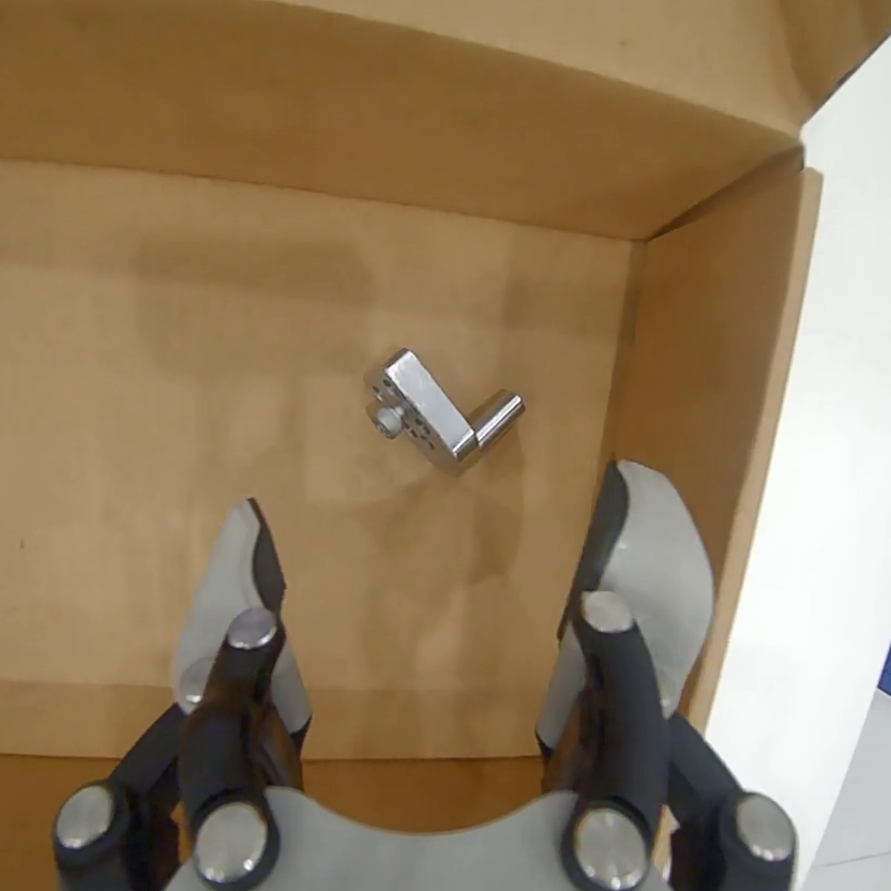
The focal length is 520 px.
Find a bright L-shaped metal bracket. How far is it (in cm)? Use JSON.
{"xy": [443, 416], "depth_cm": 15.1}
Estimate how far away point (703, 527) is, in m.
0.139
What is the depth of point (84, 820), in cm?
7.2
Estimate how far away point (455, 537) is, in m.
0.186
